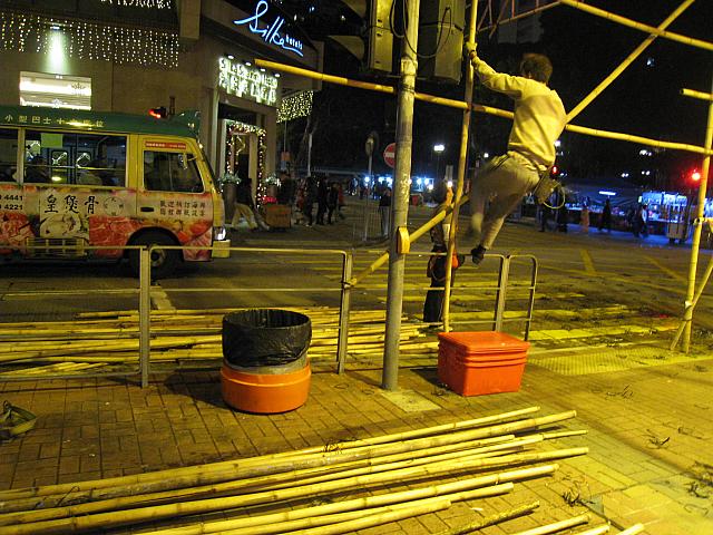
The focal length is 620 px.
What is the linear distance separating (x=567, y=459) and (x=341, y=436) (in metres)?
1.71

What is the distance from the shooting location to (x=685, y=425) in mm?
5551

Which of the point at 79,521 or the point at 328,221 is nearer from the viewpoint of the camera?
the point at 79,521

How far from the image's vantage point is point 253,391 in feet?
16.3

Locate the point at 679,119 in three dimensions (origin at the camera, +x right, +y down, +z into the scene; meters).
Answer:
(17.15, -7.85, 33.00)

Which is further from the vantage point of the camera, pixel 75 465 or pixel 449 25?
pixel 449 25

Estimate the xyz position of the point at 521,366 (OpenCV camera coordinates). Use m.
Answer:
(1.62, 0.97, 6.09)

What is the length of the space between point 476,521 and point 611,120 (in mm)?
37626

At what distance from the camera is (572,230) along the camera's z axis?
35.0 m

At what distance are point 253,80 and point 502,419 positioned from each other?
19213mm

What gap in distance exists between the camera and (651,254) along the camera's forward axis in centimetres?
2275

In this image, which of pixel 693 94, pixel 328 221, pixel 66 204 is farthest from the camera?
pixel 328 221

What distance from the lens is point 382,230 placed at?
74.4ft

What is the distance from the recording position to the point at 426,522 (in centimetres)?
366

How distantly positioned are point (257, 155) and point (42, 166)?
42.9 ft

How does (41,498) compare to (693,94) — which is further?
(693,94)

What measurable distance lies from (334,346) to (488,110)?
2.89 metres

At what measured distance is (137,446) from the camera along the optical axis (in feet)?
14.2

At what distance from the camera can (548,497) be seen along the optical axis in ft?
13.4

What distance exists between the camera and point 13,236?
409 inches

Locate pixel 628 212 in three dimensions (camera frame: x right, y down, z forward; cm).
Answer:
(1620, -328, 3691)

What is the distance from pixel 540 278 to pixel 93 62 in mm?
13177

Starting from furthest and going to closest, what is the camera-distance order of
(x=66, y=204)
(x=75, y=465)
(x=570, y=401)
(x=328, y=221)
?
(x=328, y=221) → (x=66, y=204) → (x=570, y=401) → (x=75, y=465)
